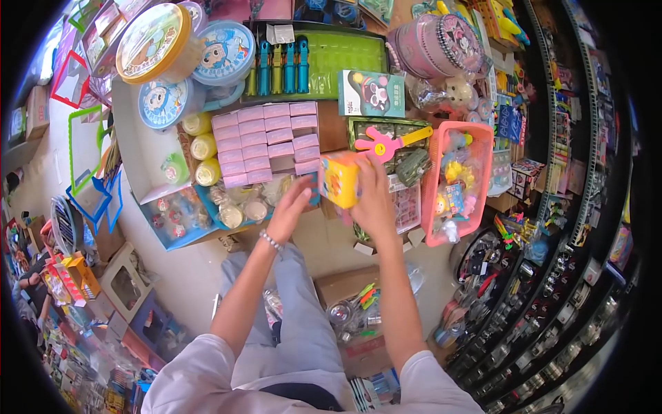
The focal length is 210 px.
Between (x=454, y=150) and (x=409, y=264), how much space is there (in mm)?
999

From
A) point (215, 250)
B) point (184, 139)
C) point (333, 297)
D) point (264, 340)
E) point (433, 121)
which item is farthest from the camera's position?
point (333, 297)

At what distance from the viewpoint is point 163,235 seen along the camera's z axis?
707 mm

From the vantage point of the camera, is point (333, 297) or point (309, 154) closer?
point (309, 154)

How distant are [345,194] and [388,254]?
146 millimetres

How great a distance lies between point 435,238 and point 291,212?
557mm

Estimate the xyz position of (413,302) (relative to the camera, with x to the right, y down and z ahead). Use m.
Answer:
(0.188, 0.204, 0.376)

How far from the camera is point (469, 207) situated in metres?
0.654

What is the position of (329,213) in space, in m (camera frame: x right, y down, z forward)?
(0.030, 0.042, 0.898)

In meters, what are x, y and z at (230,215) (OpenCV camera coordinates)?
(-0.352, 0.044, 0.757)

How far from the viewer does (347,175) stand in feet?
1.328

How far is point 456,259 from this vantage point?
5.132 ft

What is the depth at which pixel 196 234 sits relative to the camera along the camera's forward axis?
31.45 inches

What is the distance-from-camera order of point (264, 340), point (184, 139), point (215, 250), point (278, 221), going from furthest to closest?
point (215, 250), point (264, 340), point (184, 139), point (278, 221)

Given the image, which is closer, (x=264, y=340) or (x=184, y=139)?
(x=184, y=139)

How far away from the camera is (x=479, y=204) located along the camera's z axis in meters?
0.713

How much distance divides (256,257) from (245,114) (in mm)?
336

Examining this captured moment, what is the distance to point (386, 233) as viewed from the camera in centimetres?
39.7

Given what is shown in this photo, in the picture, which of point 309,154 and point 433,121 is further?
point 433,121

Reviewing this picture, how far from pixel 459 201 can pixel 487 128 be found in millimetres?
295

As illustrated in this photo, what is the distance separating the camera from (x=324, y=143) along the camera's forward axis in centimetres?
62.4

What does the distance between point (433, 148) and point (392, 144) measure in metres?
0.159

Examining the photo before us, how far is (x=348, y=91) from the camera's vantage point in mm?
472
